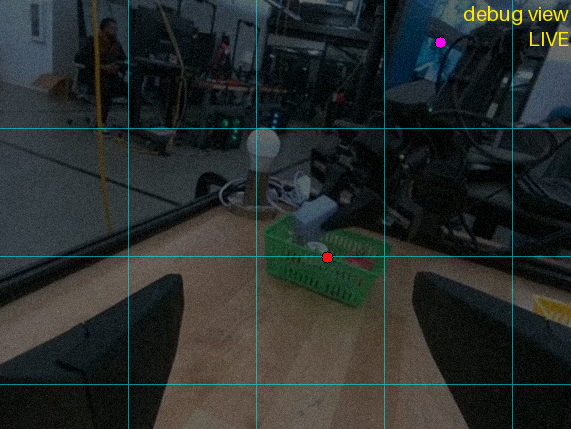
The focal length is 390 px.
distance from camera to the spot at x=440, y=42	1.2 m
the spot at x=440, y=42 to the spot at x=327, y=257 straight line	1.0 m
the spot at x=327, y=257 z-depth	0.5 m
